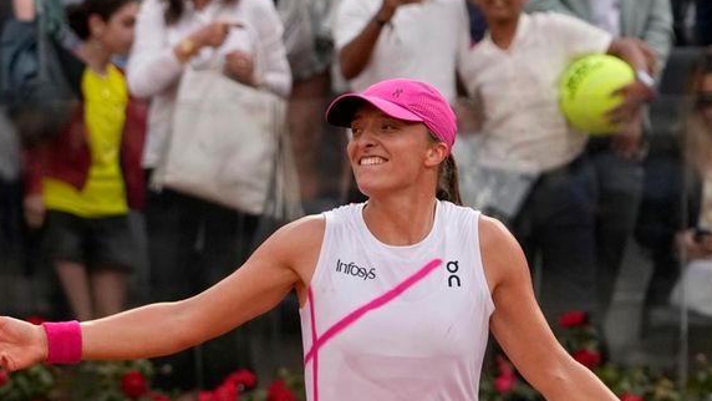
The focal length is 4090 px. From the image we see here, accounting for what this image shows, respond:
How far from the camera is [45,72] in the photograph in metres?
19.8

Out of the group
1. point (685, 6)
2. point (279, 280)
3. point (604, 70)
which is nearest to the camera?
point (279, 280)

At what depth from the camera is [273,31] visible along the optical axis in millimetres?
19316

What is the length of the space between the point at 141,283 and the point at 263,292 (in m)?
8.16

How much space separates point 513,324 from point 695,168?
25.5 ft

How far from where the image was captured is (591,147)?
19.0 meters

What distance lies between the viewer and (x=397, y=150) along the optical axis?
11039 millimetres

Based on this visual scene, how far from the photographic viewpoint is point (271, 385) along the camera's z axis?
62.8 ft

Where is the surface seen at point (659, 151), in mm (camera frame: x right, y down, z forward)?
(1416, -230, 19105)

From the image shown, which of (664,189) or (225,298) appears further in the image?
(664,189)

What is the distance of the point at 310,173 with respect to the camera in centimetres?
1935

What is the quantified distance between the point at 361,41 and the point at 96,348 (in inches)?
311

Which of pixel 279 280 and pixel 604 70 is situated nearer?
pixel 279 280

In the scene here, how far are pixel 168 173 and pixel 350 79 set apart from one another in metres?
0.98

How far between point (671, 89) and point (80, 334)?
9.39 meters

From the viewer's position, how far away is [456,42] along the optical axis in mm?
19407

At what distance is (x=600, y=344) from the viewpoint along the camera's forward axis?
1913 cm

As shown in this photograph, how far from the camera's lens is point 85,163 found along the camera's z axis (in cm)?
1947

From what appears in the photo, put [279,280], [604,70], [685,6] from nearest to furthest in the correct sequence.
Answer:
1. [279,280]
2. [604,70]
3. [685,6]

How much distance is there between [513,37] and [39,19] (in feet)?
7.97

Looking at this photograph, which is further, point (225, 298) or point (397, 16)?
point (397, 16)

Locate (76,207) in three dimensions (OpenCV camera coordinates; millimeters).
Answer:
(-1329, 33, 19458)

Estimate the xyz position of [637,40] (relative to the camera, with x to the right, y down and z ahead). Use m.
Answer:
(1.36, -0.77, 19.75)
